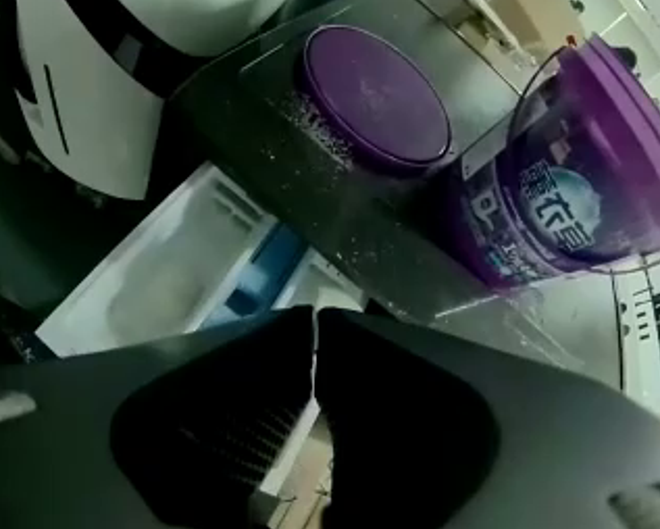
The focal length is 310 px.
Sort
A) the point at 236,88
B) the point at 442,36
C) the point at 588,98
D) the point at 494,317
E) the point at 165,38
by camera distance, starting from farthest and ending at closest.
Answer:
the point at 442,36 > the point at 165,38 > the point at 494,317 > the point at 236,88 > the point at 588,98

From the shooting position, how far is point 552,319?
29.1cm

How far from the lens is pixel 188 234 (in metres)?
0.237

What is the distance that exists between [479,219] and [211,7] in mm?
409

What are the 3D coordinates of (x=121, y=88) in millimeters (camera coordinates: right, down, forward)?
(-312, -236, 358)

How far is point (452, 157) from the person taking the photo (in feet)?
0.931

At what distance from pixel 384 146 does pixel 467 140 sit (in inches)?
5.95

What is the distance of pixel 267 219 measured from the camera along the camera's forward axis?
0.234 meters

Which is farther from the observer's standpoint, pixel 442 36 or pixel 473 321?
pixel 442 36

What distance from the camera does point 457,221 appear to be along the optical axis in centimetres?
23.6

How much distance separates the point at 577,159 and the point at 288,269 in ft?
0.659

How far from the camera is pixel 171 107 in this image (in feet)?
0.528

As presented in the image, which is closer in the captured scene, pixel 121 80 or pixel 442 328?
pixel 442 328

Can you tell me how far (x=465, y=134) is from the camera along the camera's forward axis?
0.316 m

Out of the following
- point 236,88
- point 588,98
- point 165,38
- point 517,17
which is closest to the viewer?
point 588,98

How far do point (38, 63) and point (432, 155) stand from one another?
1.951 ft

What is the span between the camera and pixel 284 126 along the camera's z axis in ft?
0.632

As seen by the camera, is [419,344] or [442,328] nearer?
[419,344]

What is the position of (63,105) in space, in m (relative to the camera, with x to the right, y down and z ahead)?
(-0.464, -0.235, 0.391)

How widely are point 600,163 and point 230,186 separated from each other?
252 millimetres

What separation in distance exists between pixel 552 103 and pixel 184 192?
24.9 cm

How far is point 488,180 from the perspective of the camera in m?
0.208

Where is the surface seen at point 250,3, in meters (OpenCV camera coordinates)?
(-0.121, -0.378, 0.349)
